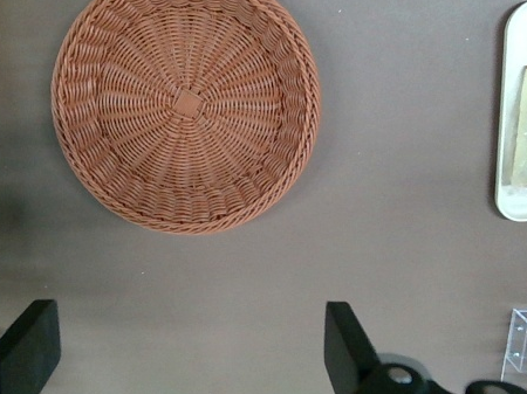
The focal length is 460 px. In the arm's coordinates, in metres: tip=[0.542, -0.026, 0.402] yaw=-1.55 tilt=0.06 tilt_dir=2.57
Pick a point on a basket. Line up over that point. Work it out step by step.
Basket: pixel (185, 87)
Going straight down, the gripper lands at: (228, 135)
Gap right in the image ~ -0.050 m
Gap up in the image ~ 0.058 m
Image right, in the arm's axes = (cos(yaw), sin(yaw)) = (cos(-1.55), sin(-1.55)) = (0.021, -1.000)
Image up, in the arm's axes = (-sin(yaw), cos(yaw)) = (1.000, 0.021)
Move = gap right * image right + gap up * image up = -0.050 * (0.021, -1.000) + 0.058 * (1.000, 0.021) = (0.057, 0.051) m
Target = tip + move = (0.542, -0.026) + (0.057, 0.051) = (0.599, 0.025) m
Distance to move = sqrt(0.057**2 + 0.051**2) = 0.076 m
Already lined up (within 0.02 m)? 0.076 >= 0.02, so no
